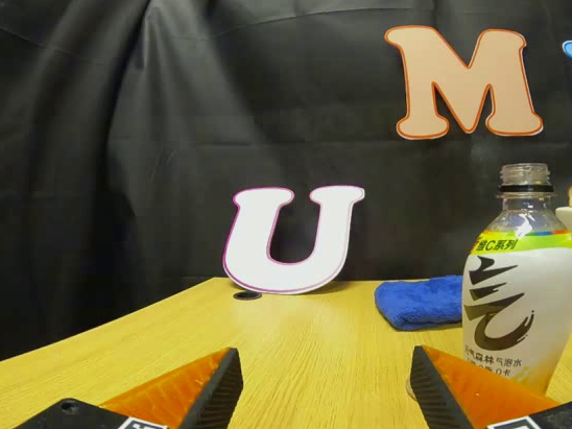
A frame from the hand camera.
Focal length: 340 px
[request] Let me know the depth of pixel 563,379. In cm, please.
[reply] 18.3
[request] What's the 3D distance pixel 367,392 to pixel 292,214? In cm, please.
[reply] 52.7
[request] Which is nearer in depth, pixel 478,372 or pixel 292,214?
[reply] pixel 478,372
[request] What's the depth to pixel 367,392? In cm, please.
[reply] 24.7
[request] In this image, which is closer: pixel 497,134 or pixel 144,237?
[reply] pixel 497,134
[request] Depth reading at pixel 120,286? In cm, please.
[reply] 75.3
